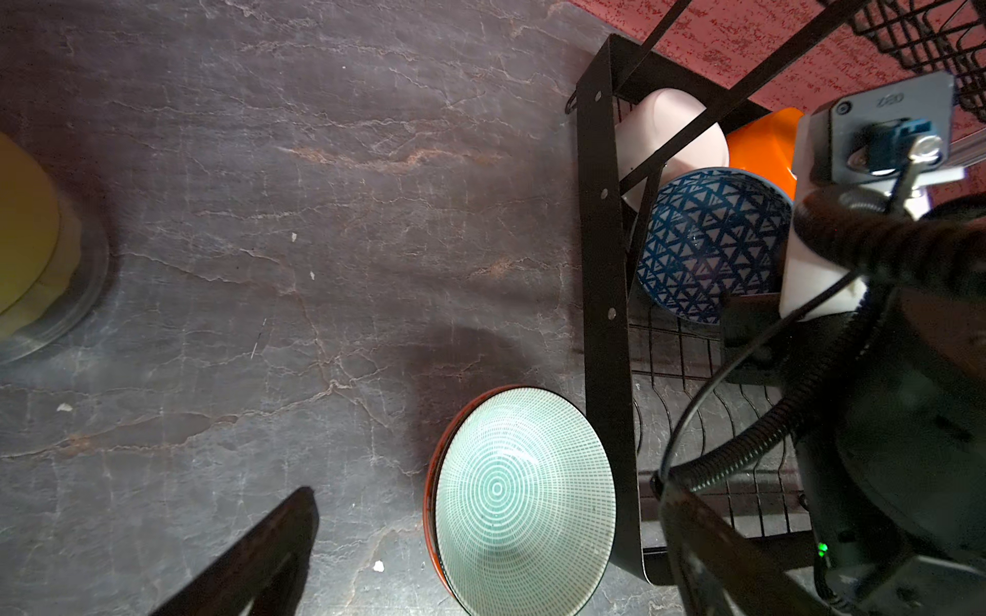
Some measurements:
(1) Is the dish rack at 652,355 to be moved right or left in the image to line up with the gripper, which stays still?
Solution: Left
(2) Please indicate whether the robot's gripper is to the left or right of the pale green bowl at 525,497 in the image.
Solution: Left
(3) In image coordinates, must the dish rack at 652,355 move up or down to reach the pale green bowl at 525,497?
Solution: Down
